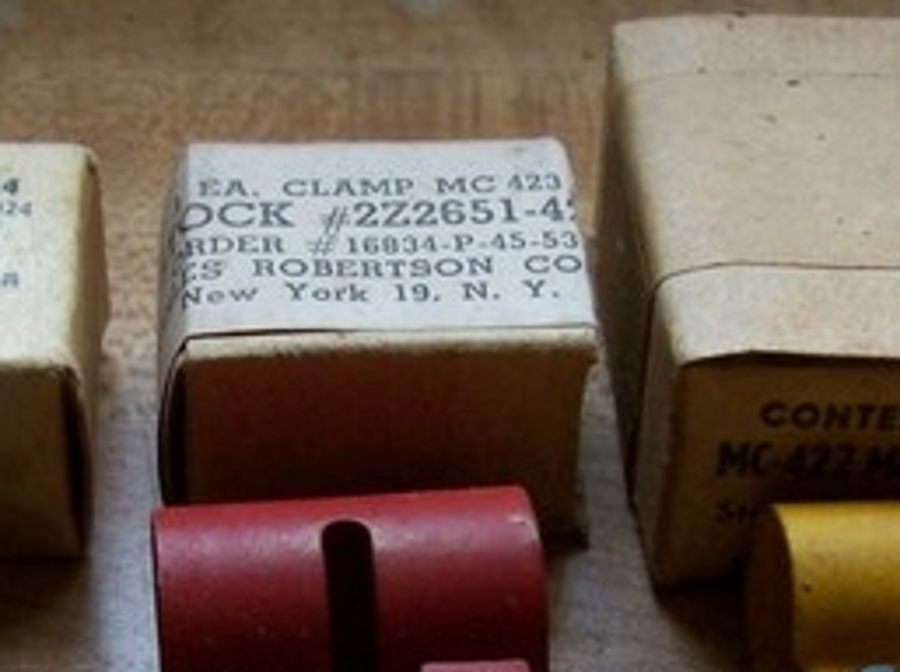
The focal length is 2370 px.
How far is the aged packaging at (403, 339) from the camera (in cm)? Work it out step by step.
Opposite edges: (156, 339), (598, 339)
Real size ≈ 4.9 cm
Apparent size = 598 − 156 = 442 px
Distance from the camera = focal length × real size ÷ apparent size = 2370 × 4.9 ÷ 442 = 26.3 cm
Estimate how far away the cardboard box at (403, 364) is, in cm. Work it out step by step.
Opposite edges: (156, 339), (598, 339)
Real size ≈ 4.9 cm
Apparent size = 598 − 156 = 442 px
Distance from the camera = focal length × real size ÷ apparent size = 2370 × 4.9 ÷ 442 = 26.3 cm
